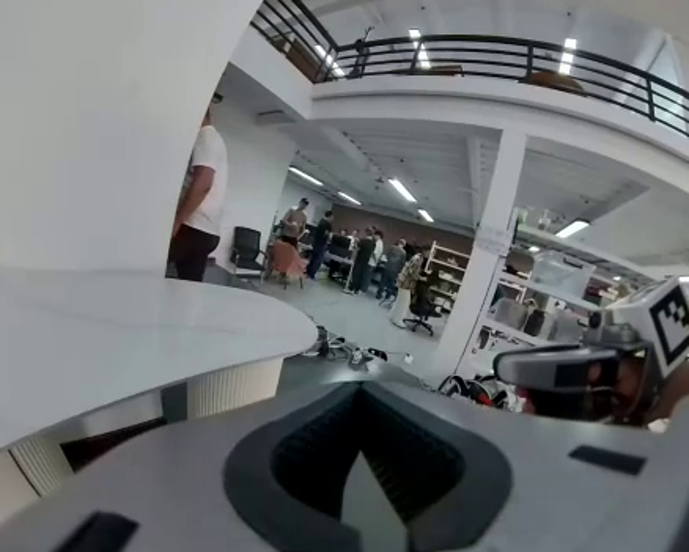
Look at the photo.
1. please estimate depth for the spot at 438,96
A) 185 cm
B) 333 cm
A)
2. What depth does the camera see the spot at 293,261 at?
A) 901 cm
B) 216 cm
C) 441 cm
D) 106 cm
C)
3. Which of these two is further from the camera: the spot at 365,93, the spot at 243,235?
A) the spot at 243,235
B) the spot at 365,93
A)
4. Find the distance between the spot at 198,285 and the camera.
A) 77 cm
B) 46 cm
A)
